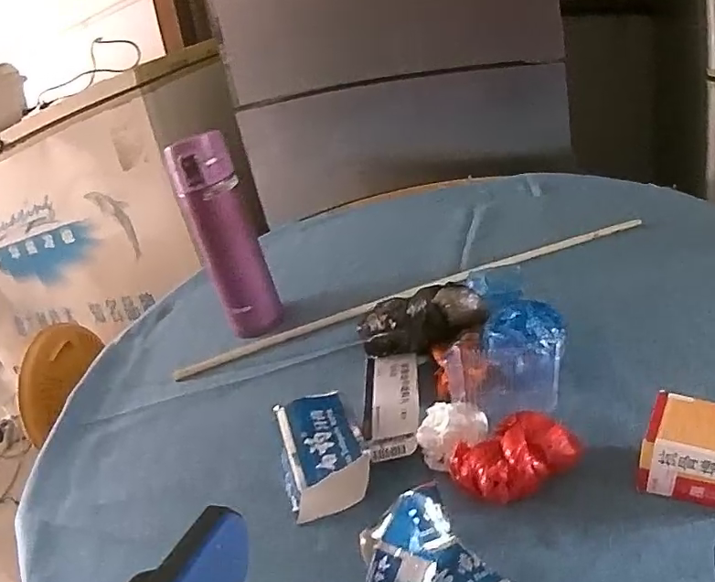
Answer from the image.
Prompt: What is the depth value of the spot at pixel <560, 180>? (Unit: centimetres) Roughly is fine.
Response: 78

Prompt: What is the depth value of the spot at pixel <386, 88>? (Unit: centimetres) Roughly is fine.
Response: 88

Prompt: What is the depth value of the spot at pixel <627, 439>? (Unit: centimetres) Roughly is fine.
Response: 36

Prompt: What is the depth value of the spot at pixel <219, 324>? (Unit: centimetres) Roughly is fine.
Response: 67

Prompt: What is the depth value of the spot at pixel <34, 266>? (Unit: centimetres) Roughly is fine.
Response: 140

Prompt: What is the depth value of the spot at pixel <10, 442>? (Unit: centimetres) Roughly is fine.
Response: 169

